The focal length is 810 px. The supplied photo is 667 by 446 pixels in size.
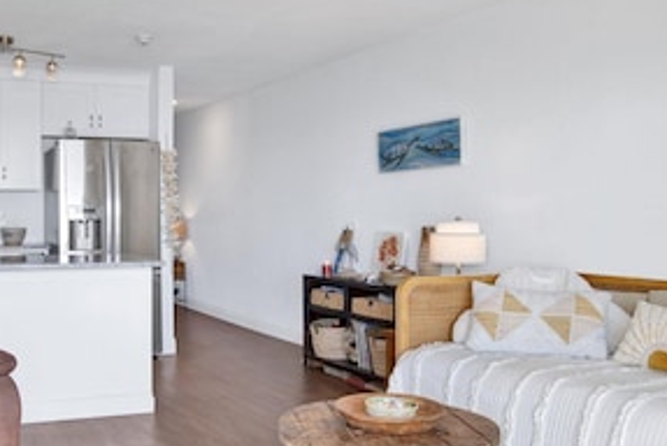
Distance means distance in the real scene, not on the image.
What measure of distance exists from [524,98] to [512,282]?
1.21 m

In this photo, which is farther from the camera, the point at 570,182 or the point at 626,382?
the point at 570,182

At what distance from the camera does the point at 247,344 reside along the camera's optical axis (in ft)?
23.5

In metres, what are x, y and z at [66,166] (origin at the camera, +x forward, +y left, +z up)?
(6.57, 2.26, 0.48)

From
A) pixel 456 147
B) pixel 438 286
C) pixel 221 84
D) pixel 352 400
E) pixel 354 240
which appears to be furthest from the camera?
pixel 221 84

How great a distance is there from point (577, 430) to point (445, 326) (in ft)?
4.11

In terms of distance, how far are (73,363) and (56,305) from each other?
35 cm

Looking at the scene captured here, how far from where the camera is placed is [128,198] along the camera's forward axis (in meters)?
6.73

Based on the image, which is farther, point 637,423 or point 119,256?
point 119,256

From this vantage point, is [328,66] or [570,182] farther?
[328,66]

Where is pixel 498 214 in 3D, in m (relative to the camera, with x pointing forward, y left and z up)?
(5.10, -0.99, 0.05)

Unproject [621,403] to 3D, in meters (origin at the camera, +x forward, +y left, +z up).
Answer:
(3.03, -1.01, -0.64)

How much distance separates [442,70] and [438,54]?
0.41ft

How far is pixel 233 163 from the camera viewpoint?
8.57m

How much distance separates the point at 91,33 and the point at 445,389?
11.4 feet

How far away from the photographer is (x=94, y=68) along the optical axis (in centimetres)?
675

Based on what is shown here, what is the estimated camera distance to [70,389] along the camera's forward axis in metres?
4.52

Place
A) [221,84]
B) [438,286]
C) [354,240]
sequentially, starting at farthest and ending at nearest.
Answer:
[221,84]
[354,240]
[438,286]

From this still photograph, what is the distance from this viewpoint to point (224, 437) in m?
4.24

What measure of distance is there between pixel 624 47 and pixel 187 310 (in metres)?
6.43

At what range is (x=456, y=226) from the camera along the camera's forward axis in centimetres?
477

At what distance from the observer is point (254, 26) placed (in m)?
5.43

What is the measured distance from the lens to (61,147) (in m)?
6.57
